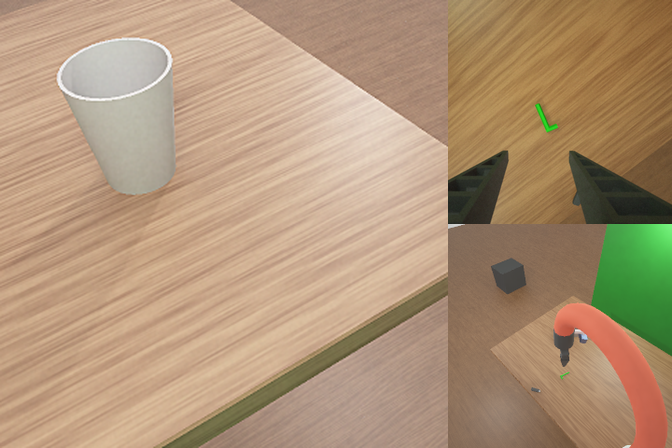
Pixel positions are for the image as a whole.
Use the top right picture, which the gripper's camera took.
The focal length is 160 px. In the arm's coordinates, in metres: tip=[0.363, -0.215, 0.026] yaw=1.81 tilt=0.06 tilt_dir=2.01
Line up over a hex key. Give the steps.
Hex key: pixel (544, 119)
Spot straight below the gripper: (534, 123)
Gap right in the image ≈ 0.015 m
Gap up in the image ≈ 0.009 m
Image right, in the arm's axes = (cos(yaw), sin(yaw)) = (cos(1.81), sin(1.81)) = (-0.237, 0.972)
Image up, in the arm's axes = (-sin(yaw), cos(yaw)) = (-0.972, -0.237)
Move = gap right · image right + gap up · image up = 0.015 · (-0.237, 0.972) + 0.009 · (-0.972, -0.237) = (-0.012, 0.012) m
Target = tip + move = (0.363, -0.215) + (-0.012, 0.012) = (0.351, -0.203) m
Length of the move = √((-0.012)² + 0.012²) = 0.017 m
Lined up to begin with (within 0.02 m)? 0.017 < 0.02, so yes
